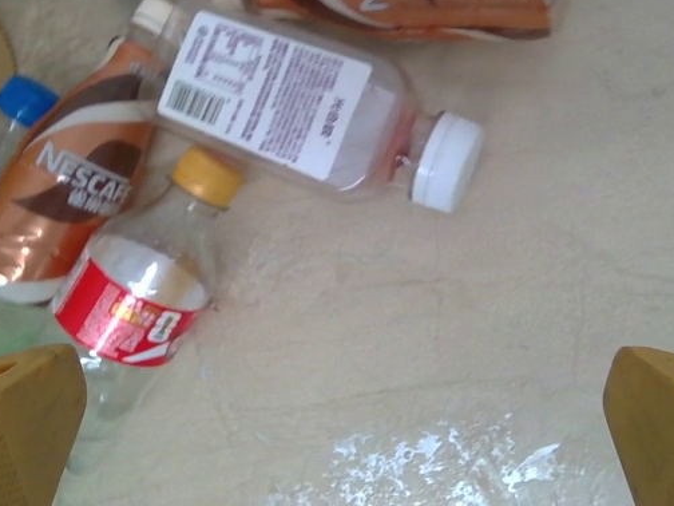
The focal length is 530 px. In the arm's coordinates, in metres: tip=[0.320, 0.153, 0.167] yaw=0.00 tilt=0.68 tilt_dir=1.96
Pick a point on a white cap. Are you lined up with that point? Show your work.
White cap: at (455, 143)
Spot straight below the gripper: (444, 306)
Error right in the image ≈ 0.010 m
Error up in the image ≈ 0.065 m
Image right, in the arm's axes = (cos(yaw), sin(yaw)) = (cos(0.00), sin(0.00)) = (1.000, 0.000)
Image up, in the arm's axes = (-sin(yaw), cos(yaw)) = (0.000, 1.000)
Move = error right × image right + error up × image up = 0.010 × (1.000, 0.000) + 0.065 × (0.000, 1.000) = (0.010, 0.065) m
New position = tip + move = (0.320, 0.153) + (0.010, 0.065) = (0.330, 0.218) m
Distance to move = √(0.010² + 0.065²) = 0.066 m
Lined up (within 0.02 m)? 0.066 ≥ 0.02, so no
